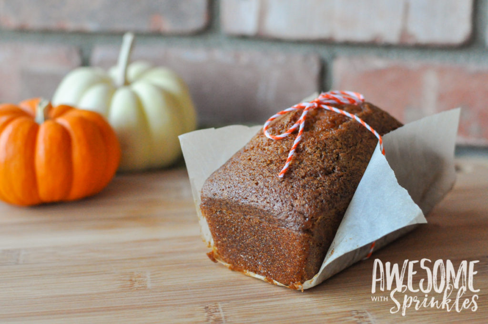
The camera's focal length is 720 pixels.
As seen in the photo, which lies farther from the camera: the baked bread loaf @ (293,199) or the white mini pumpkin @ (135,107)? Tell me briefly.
It's the white mini pumpkin.
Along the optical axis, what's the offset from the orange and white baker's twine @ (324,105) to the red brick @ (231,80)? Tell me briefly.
201mm behind.
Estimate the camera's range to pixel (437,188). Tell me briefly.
Maybe 490mm.
